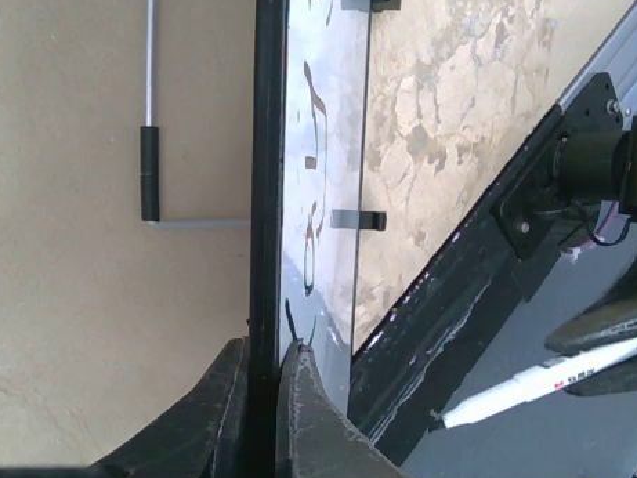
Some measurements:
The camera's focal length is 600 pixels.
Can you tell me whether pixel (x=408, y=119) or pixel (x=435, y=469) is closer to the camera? pixel (x=408, y=119)
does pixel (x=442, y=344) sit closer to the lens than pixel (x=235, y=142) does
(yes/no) no
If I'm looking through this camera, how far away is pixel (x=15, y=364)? 31.0 cm
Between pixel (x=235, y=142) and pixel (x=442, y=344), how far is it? 25.9 cm
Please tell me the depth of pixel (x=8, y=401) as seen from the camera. 31.0 cm
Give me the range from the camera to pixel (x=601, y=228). 63.0 cm
